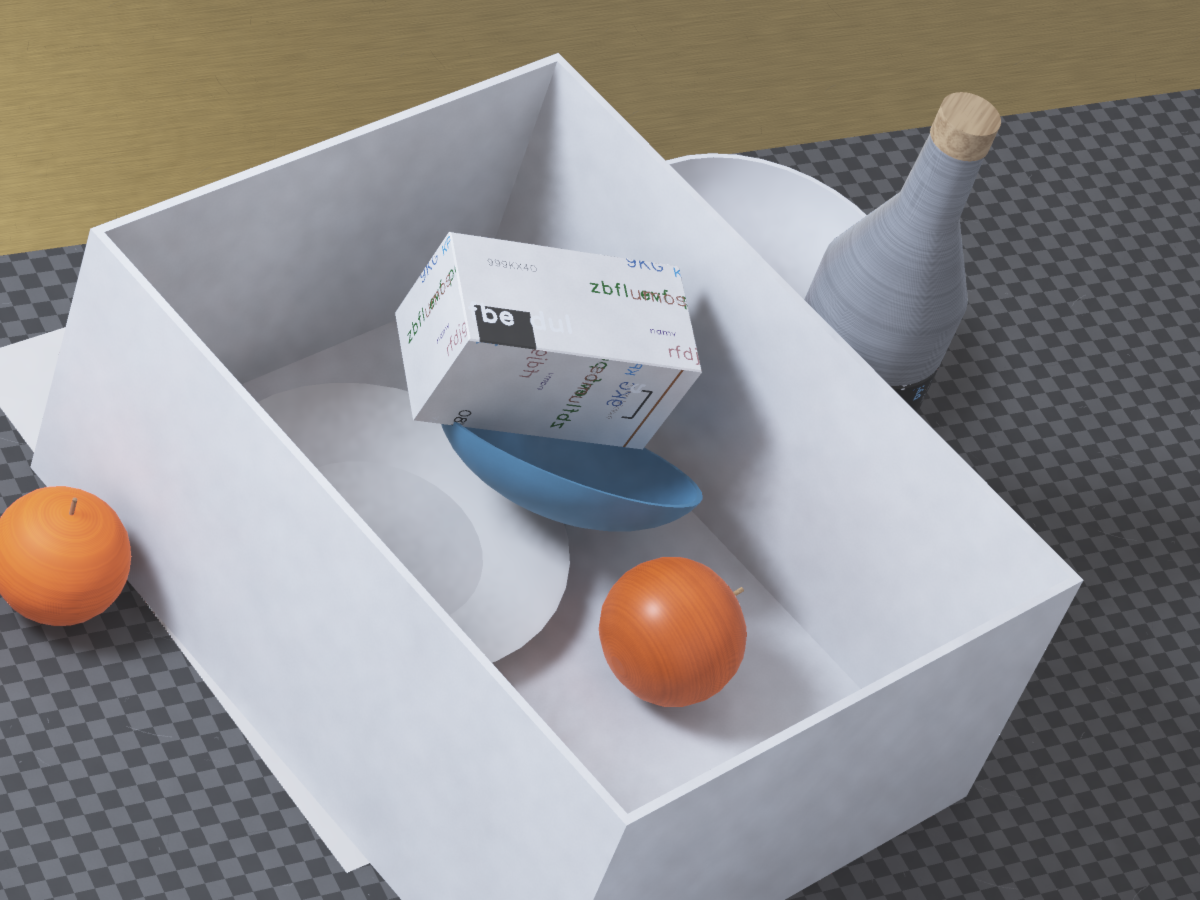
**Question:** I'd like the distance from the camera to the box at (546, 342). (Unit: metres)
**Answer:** Approximately 1.98 m

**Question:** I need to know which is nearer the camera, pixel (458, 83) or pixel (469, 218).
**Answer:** Pixel (469, 218)

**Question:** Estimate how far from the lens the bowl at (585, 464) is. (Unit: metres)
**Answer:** Approximately 2.11 m

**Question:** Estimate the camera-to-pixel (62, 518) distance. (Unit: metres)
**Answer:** Approximately 1.94 m

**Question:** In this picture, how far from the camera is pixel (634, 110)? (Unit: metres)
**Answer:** Approximately 3.68 m

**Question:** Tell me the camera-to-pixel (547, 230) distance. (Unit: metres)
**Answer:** Approximately 2.15 m

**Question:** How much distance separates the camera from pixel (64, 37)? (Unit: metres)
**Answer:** Approximately 3.54 m

